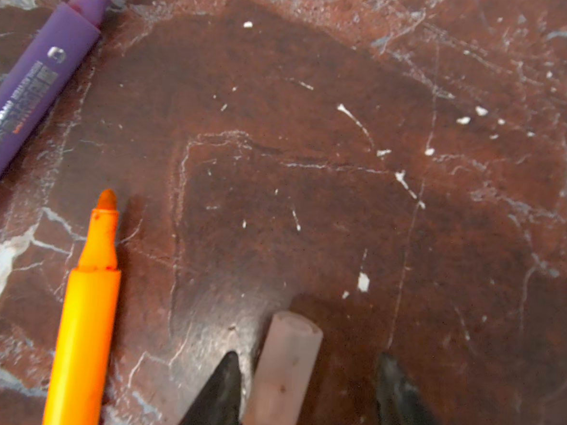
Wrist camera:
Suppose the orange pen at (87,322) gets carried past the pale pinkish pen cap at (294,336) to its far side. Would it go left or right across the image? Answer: right
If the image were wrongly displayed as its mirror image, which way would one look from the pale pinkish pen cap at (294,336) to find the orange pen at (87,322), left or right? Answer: right
